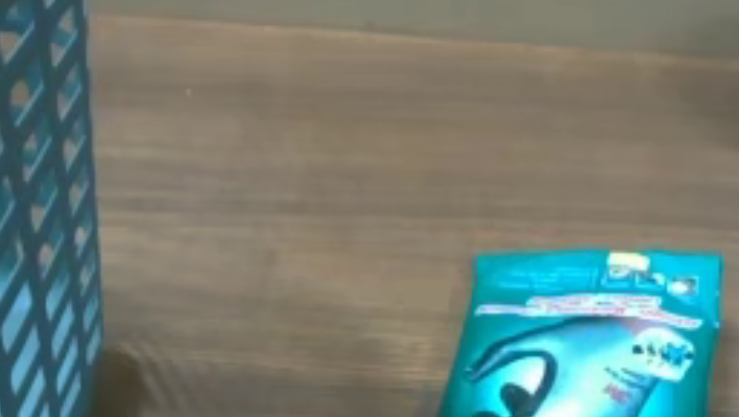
What is the distance between the camera and the surface at (280, 386) in cm? Use a full sentence.
=> Measured from the camera, the surface at (280, 386) is 48.1 cm away.
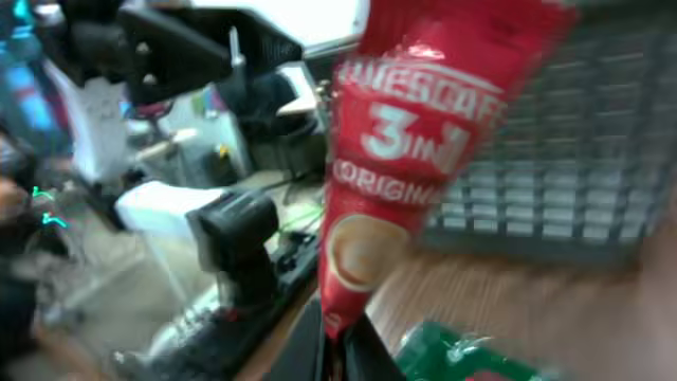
What is the distance between the camera and the surface at (626, 119) in cm? Use a full sentence.
=> Measured from the camera, the surface at (626, 119) is 28.9 cm away.
